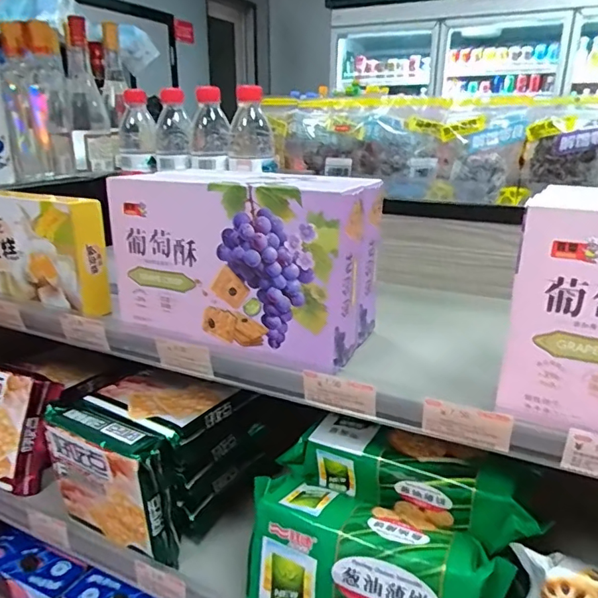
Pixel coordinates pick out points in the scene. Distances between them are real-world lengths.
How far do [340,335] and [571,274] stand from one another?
0.157 metres

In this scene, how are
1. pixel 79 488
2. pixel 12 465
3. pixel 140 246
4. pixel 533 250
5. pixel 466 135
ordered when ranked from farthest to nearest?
pixel 466 135
pixel 12 465
pixel 79 488
pixel 140 246
pixel 533 250

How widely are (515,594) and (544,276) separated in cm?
24.6

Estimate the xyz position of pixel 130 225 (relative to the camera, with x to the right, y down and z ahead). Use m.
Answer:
(-0.136, -0.059, 0.409)

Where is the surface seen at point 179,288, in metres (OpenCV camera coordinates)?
(-0.096, -0.008, 0.408)

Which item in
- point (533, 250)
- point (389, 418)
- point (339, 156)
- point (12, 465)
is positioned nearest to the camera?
point (533, 250)

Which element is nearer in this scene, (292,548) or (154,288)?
(292,548)

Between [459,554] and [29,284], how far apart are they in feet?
1.434

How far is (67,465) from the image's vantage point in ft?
1.501

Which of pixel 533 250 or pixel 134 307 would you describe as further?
pixel 134 307

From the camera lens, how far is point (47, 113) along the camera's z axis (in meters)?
0.838

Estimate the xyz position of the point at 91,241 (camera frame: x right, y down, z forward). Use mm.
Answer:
(-186, -51, 453)

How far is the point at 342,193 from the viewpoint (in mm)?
346

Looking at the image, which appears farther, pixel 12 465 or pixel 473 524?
pixel 12 465

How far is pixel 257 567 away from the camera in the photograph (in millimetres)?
395

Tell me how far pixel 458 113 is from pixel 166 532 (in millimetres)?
656

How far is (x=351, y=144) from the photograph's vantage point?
0.808m

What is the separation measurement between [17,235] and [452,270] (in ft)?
1.465

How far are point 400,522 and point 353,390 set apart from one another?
105mm

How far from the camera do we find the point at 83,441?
1.412 ft

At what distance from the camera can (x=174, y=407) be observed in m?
0.478

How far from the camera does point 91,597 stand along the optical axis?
1.820 ft

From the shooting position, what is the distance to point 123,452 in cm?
41.2
